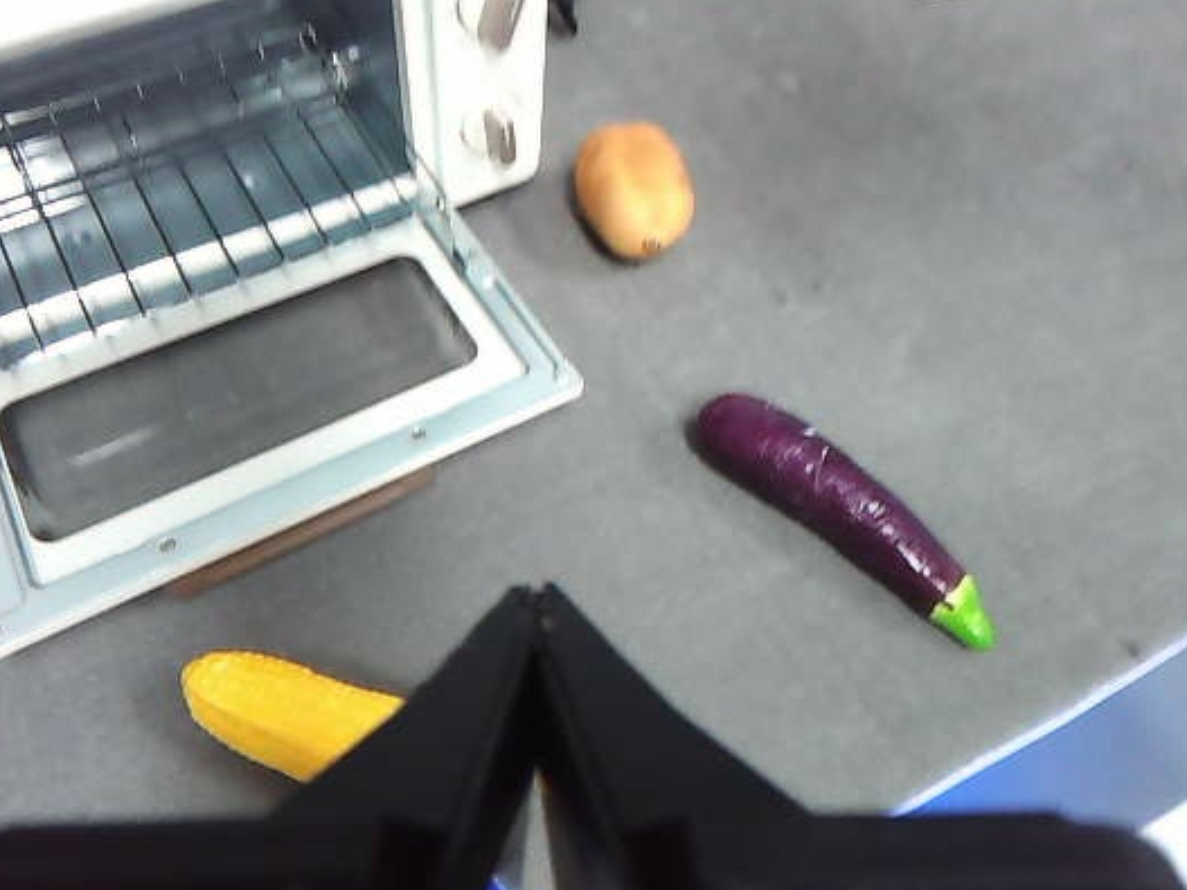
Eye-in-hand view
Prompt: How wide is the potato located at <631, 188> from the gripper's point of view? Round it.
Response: I'd put it at 7 centimeters.

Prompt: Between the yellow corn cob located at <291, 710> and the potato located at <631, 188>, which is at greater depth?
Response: The farther one is the potato.

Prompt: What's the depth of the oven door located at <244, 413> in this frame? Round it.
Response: 55 centimeters.

